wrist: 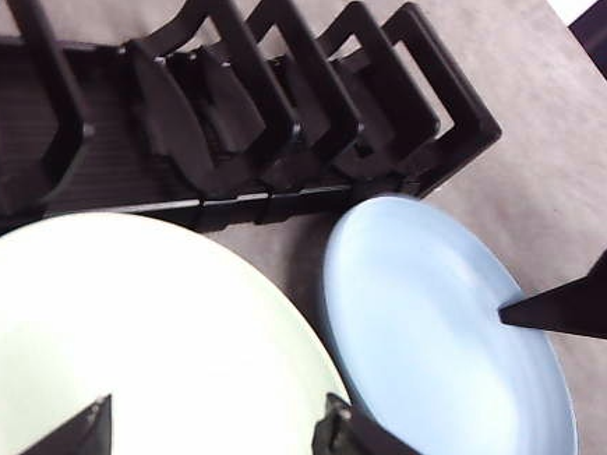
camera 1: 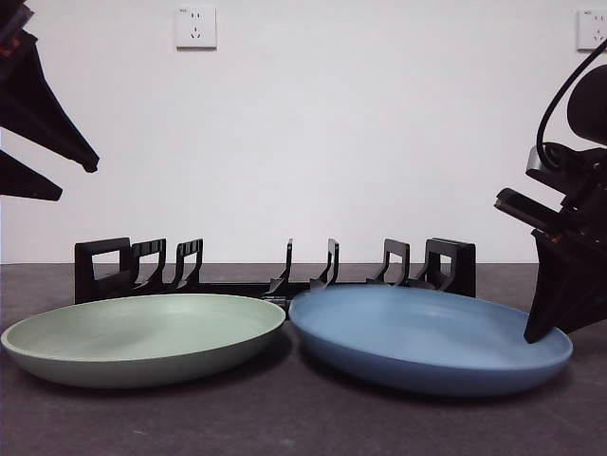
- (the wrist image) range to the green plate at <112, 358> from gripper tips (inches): 6
